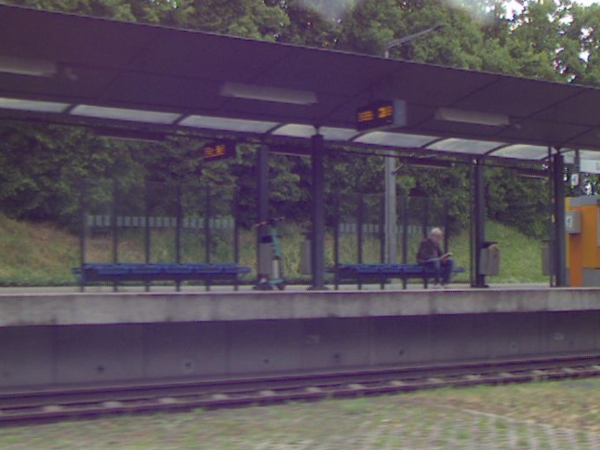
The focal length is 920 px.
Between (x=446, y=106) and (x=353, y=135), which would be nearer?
(x=446, y=106)

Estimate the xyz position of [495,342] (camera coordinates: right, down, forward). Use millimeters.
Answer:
(3193, 1864, 15152)

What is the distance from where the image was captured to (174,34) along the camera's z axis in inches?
469

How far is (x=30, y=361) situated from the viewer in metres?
10.9

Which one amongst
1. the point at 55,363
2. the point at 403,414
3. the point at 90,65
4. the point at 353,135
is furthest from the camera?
the point at 353,135

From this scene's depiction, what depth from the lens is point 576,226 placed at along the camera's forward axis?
20.9m

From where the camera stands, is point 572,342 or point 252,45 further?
point 572,342

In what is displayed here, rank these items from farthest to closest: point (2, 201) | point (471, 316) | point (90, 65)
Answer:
1. point (2, 201)
2. point (471, 316)
3. point (90, 65)

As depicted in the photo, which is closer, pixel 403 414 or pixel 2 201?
pixel 403 414

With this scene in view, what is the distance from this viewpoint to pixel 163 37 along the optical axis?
11960 mm

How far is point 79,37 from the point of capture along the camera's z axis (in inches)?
460

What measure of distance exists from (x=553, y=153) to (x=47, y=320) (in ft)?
39.8

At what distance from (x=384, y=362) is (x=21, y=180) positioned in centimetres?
2386

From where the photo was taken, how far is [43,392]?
31.3 ft

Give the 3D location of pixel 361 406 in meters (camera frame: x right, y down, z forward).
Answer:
(0.54, 1.54, 8.04)

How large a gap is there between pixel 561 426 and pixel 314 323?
20.5 ft

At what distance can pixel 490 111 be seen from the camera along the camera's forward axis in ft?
52.1

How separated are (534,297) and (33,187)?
24.1 meters

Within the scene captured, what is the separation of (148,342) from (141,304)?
3.13 feet

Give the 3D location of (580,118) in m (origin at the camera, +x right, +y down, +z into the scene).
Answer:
(5.40, -1.97, 17.99)

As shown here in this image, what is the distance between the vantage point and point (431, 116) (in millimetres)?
16554

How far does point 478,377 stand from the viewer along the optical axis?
10879mm

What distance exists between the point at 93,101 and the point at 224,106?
2.13 meters
